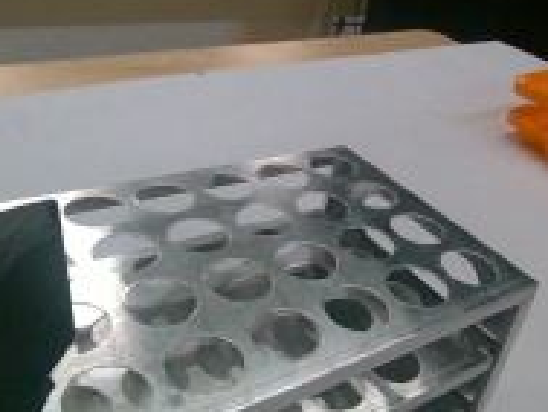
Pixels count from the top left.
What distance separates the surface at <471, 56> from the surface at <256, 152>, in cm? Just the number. 35.5
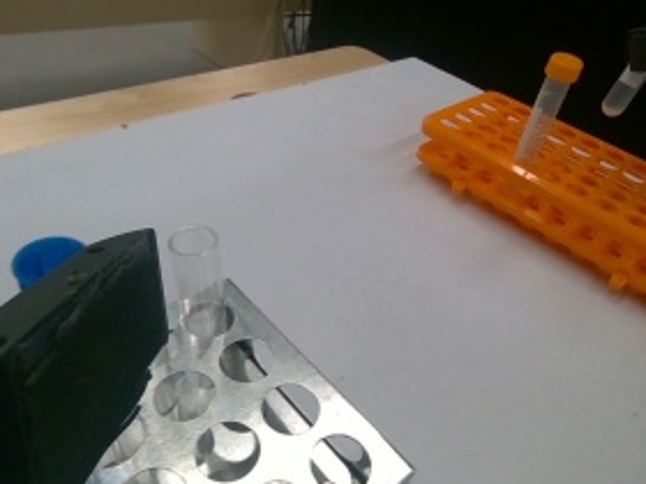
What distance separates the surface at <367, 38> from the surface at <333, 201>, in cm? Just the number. 123.9
